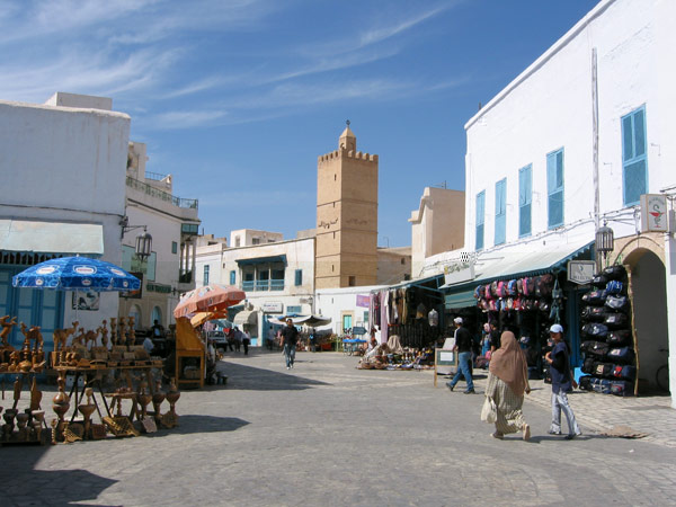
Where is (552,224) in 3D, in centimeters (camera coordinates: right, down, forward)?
(510, -68, 1633)

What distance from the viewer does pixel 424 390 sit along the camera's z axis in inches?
599

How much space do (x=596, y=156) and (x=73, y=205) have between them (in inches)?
447

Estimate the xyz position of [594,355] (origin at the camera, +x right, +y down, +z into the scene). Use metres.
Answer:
(5.04, 2.00, 13.49)

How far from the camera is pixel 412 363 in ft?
73.1

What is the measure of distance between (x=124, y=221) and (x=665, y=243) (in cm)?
1116

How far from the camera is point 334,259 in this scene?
49.1m

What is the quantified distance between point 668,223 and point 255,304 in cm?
4220

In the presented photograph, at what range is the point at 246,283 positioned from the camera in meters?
53.3

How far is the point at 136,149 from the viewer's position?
40.0m

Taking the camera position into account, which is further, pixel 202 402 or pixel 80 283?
pixel 202 402

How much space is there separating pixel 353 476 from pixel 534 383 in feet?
34.2

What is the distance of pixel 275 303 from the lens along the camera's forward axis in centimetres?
4984

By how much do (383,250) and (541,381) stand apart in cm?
3726

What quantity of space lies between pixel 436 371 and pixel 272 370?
709 cm

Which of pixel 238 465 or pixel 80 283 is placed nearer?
pixel 238 465

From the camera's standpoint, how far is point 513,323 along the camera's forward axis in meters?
18.3

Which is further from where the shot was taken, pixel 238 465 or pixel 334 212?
pixel 334 212

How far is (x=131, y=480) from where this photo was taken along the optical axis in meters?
6.39

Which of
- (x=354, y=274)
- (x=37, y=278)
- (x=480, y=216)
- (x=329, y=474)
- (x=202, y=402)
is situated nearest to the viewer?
(x=329, y=474)

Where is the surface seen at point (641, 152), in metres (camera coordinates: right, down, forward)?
(5.67, -1.88, 12.82)

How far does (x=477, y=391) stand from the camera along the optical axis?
15117mm

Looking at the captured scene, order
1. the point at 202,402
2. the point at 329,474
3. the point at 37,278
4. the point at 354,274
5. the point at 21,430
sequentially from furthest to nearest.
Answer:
the point at 354,274 → the point at 202,402 → the point at 37,278 → the point at 21,430 → the point at 329,474
